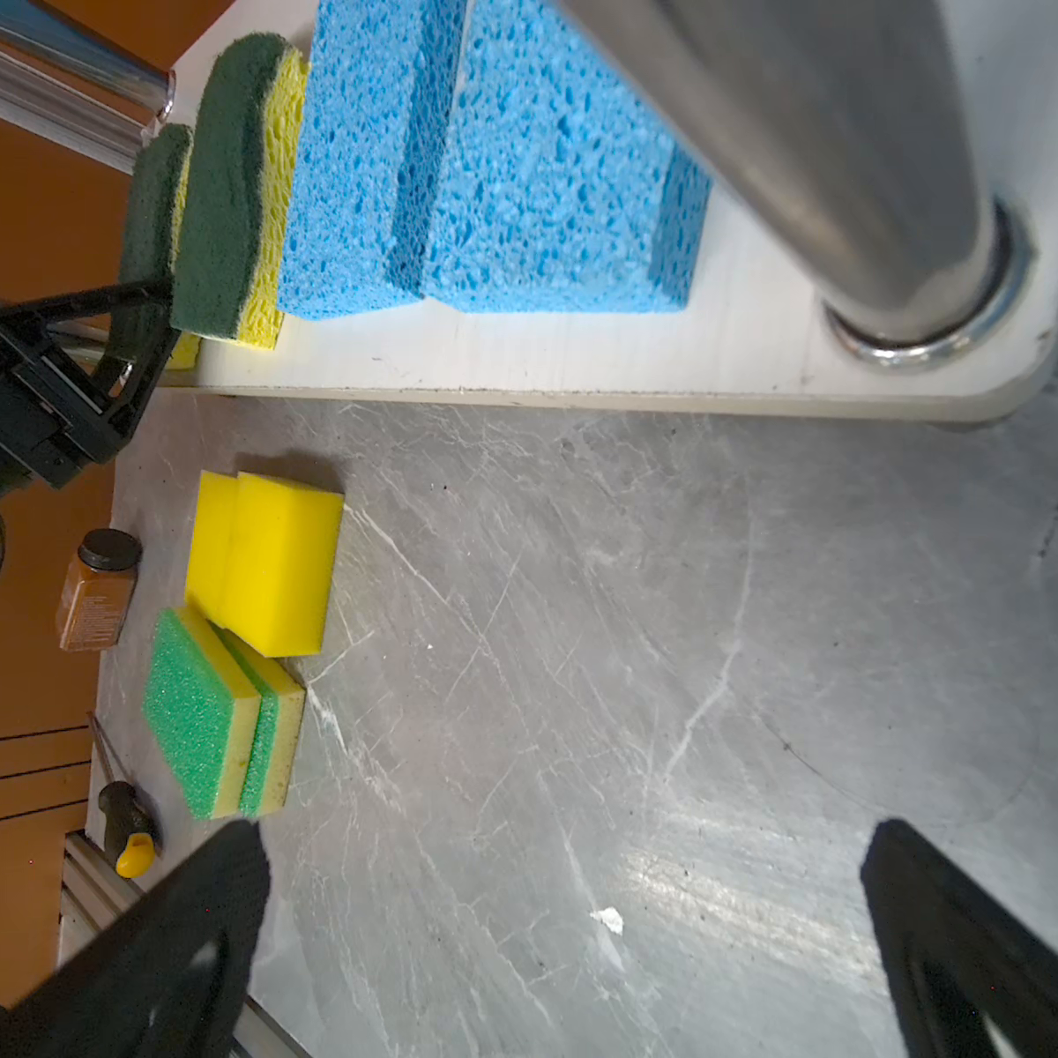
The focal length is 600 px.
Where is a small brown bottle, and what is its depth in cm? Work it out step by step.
Location: (108, 556)
Edges: (80, 651), (115, 529)
Size in the image = √((115 - 80)² + (651 - 529)²) = 127 px
Actual size ≈ 11.3 cm
Depth = focal length · actual size / size in the image = 600 · 11.3 / 127 = 53.4 cm
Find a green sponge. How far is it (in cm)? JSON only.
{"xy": [201, 696], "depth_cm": 32.5}
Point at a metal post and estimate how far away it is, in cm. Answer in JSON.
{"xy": [807, 93], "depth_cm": 5.1}
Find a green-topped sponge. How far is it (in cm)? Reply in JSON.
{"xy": [284, 696], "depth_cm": 33.2}
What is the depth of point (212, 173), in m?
0.244
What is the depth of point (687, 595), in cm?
19.4
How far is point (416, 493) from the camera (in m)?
0.290
